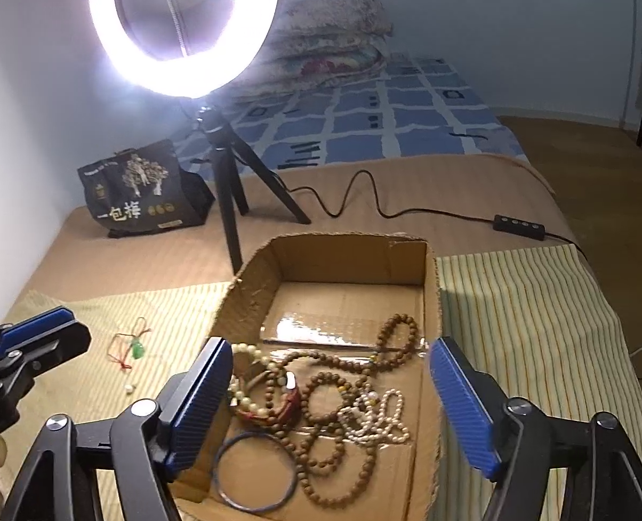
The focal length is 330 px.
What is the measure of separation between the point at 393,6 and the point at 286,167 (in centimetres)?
113.1

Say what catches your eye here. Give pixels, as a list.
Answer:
- cardboard box [432,284]

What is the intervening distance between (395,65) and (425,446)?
133.0 centimetres

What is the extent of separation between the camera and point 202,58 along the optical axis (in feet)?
0.855

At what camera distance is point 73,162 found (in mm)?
629

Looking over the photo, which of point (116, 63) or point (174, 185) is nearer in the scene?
point (116, 63)

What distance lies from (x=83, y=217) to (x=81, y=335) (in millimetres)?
653

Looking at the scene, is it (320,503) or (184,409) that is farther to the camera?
(320,503)

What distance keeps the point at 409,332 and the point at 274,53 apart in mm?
1014

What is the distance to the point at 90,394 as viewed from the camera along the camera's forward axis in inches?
11.59

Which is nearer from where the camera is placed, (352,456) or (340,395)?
(352,456)

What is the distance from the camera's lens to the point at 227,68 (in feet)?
0.858

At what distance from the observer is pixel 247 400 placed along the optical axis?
240 mm

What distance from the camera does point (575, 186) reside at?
0.899 metres

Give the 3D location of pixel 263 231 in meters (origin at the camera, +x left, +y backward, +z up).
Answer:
(0.081, -0.453, 0.040)

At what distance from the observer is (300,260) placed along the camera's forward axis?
1.108 feet

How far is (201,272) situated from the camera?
0.414 m

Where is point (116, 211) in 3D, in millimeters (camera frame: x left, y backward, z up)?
(357, -489, 83)
